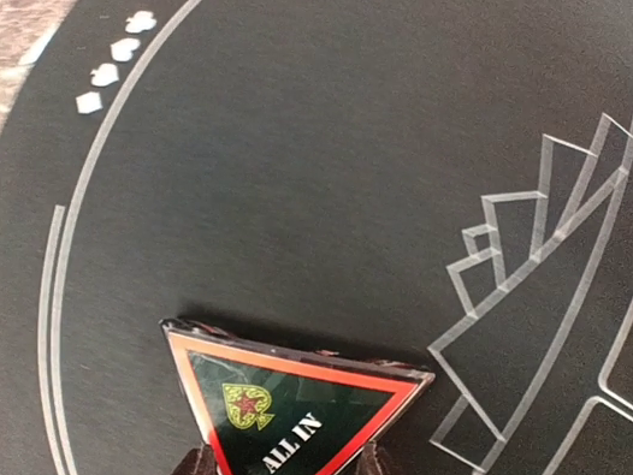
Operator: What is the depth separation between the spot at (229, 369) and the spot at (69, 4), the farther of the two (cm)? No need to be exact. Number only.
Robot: 3
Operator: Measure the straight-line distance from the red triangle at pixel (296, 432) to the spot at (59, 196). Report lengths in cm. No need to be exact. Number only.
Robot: 10
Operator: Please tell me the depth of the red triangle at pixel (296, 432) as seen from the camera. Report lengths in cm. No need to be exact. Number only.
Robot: 9
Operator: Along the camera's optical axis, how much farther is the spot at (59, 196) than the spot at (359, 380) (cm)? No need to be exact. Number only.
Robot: 2
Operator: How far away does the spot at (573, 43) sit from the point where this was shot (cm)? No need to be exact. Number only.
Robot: 11
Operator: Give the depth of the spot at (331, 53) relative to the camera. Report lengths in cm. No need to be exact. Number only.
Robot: 11
